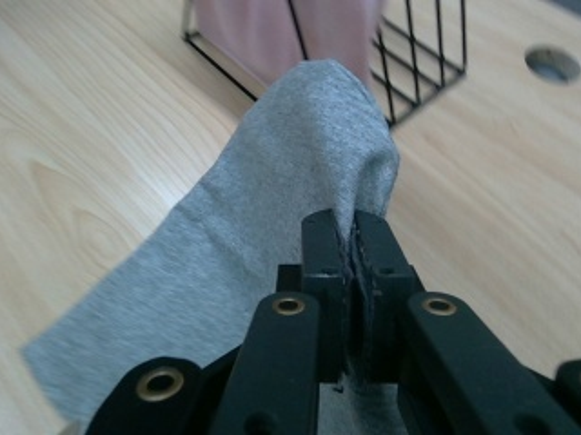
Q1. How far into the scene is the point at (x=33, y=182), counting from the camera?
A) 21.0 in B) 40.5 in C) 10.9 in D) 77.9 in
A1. C)

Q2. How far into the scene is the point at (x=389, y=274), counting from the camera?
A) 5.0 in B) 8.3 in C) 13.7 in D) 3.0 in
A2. D)

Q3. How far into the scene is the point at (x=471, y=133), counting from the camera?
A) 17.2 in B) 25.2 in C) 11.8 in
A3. C)

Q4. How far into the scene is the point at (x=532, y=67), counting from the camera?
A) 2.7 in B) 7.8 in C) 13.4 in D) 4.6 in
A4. C)

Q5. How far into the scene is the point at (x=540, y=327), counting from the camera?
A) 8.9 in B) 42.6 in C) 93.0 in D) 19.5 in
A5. A)

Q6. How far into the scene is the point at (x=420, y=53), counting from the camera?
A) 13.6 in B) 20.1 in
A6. A)

